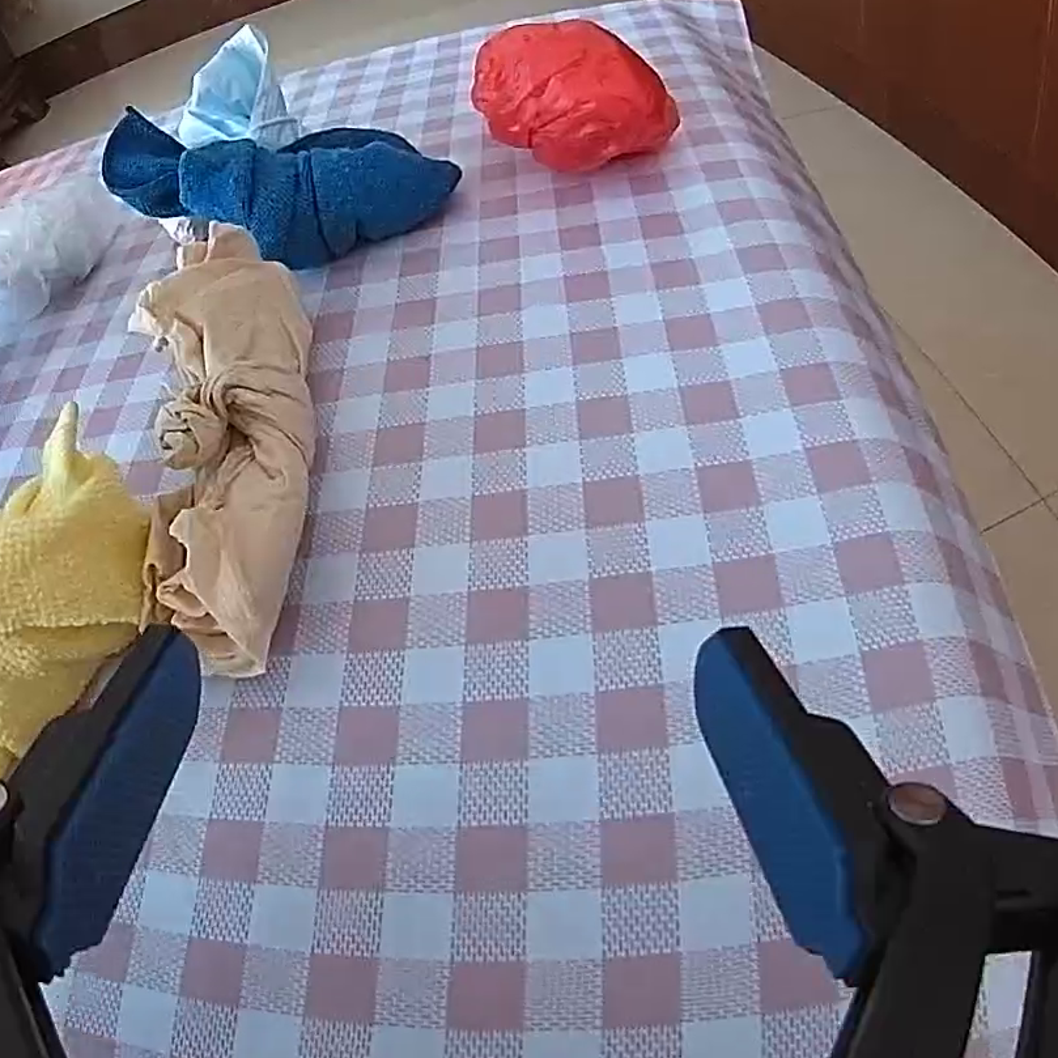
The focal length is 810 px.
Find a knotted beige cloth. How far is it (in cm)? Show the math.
Position in the image: (241, 440)
Opposite edges: (159, 453), (317, 443)
Apparent size = sqrt((317 - 159)**2 + (453 - 443)**2) = 158 px
Physical size ~ 4.3 cm
Distance from the camera = focal length * physical size / apparent size = 810 * 4.3 / 158 = 22.0 cm
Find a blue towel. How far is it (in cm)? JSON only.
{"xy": [306, 185], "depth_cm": 28.0}
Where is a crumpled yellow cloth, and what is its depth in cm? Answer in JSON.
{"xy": [32, 583], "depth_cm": 16.4}
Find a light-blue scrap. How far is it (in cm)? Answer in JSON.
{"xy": [234, 86], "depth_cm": 31.3}
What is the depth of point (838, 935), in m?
0.060
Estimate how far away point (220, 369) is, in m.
0.223
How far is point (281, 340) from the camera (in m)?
0.241
